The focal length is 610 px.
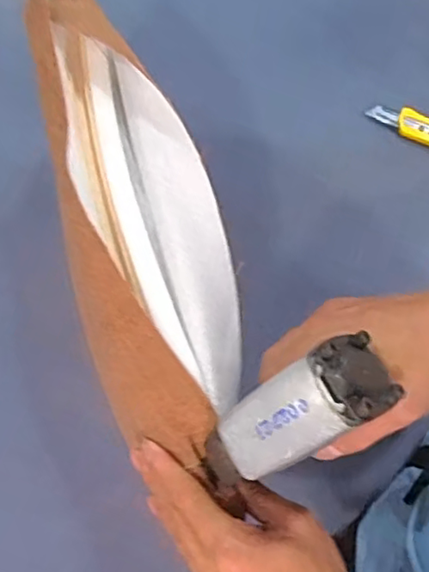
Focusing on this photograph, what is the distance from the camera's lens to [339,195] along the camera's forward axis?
67.1cm

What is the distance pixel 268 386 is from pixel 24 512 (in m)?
0.345

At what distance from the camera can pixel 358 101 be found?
72.2cm

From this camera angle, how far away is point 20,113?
2.024ft

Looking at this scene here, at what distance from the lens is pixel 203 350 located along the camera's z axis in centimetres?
39.1

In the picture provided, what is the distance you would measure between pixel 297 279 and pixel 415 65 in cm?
31.1

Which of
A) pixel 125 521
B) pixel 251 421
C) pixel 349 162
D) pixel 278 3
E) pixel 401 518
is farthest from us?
pixel 278 3

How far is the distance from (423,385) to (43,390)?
0.387 metres

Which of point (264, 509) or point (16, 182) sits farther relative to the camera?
point (16, 182)

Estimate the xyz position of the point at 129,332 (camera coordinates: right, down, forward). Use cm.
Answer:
(-5.3, 2.9, 37.9)

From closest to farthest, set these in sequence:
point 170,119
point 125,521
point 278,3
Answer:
point 170,119 → point 125,521 → point 278,3

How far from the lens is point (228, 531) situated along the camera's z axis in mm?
341

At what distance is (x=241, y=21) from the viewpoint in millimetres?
773

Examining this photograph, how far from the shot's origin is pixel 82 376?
0.590m

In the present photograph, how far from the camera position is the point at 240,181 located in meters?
0.661

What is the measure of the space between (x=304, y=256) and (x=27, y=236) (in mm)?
293

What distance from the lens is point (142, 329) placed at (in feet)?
1.239

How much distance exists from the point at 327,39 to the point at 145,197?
0.457 metres

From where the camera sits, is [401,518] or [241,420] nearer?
[241,420]

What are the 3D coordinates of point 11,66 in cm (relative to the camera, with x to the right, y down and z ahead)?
(-20.9, -22.5, 63.5)

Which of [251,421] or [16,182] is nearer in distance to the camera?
[251,421]

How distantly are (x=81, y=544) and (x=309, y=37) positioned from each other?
632 millimetres

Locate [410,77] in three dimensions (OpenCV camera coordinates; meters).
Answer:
(0.232, -0.246, 0.748)
